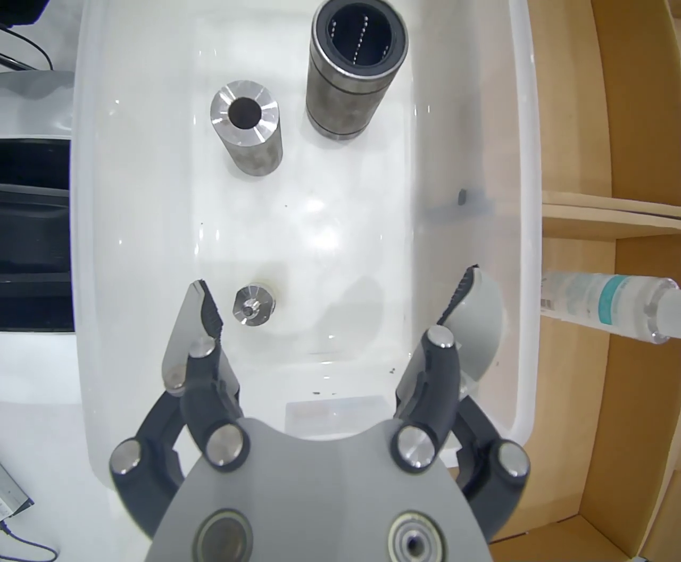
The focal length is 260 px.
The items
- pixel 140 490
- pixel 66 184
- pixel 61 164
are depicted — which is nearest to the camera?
pixel 140 490

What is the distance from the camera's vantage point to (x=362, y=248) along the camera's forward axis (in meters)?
0.201

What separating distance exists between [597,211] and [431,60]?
15.2cm

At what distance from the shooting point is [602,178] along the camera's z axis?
0.220 meters

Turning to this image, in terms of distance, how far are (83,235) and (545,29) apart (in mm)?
382

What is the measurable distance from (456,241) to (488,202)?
1.33 inches

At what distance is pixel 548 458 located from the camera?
230 millimetres

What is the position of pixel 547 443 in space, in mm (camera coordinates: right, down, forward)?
(214, 171, 229)

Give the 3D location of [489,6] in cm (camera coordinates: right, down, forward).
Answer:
(8.3, -13.8, 11.8)

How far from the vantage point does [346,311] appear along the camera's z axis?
0.202m

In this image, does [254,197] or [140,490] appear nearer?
[140,490]

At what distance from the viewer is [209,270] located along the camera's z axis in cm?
18.7

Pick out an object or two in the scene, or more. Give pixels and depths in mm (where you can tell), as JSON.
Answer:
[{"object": "clear bin", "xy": [523, 160]}, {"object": "bearing", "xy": [354, 69], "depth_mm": 125}]

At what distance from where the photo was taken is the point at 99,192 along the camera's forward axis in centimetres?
10.1

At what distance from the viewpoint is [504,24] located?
111mm

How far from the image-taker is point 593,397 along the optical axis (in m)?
0.233

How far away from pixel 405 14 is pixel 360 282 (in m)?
0.212

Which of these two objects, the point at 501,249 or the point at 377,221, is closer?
the point at 501,249
